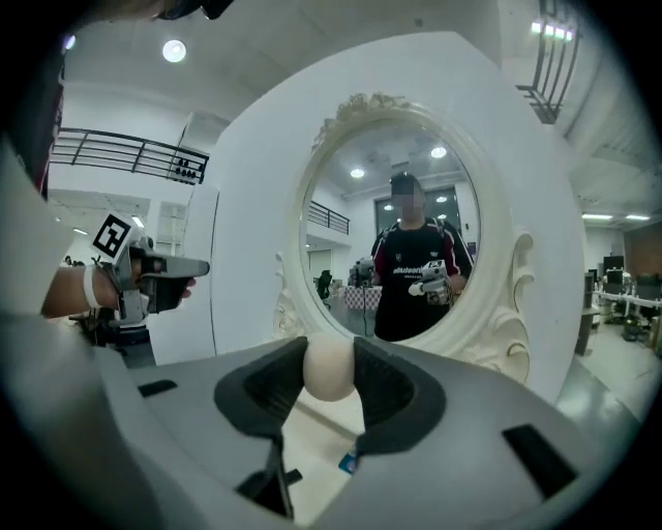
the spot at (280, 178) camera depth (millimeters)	562
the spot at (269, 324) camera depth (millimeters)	583
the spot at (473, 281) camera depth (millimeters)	213
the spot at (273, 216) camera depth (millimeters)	578
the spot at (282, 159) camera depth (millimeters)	567
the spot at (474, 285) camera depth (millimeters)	208
